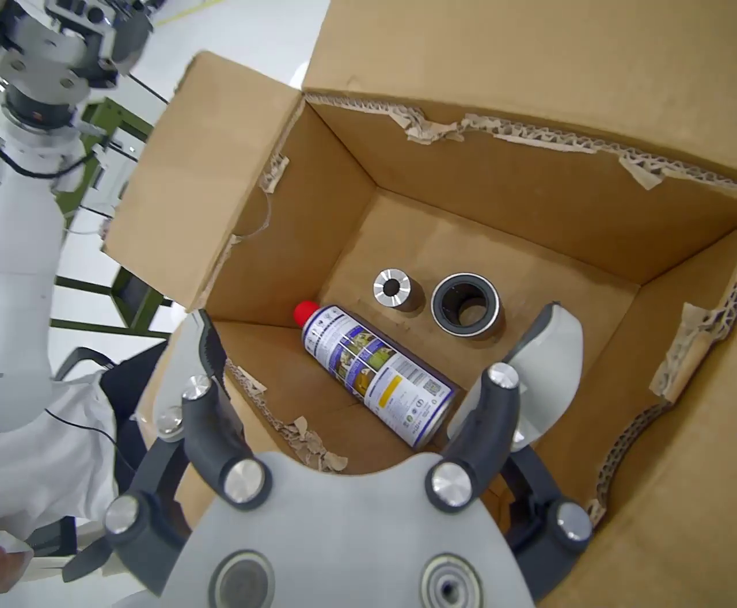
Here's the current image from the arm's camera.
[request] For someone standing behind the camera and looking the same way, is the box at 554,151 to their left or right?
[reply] Right
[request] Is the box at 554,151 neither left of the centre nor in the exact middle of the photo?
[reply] Yes
